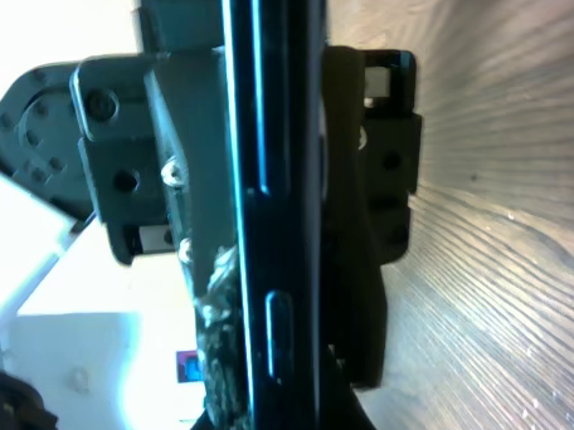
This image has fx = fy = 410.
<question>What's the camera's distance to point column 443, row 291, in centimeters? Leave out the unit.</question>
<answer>25.5</answer>
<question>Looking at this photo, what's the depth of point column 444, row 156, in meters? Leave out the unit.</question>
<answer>0.254</answer>
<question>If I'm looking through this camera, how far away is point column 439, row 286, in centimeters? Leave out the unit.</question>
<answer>26.1</answer>
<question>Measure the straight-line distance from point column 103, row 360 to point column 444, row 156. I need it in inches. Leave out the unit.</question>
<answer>135.8</answer>
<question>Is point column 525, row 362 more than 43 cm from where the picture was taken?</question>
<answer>no</answer>
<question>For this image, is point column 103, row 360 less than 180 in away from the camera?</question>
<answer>yes</answer>
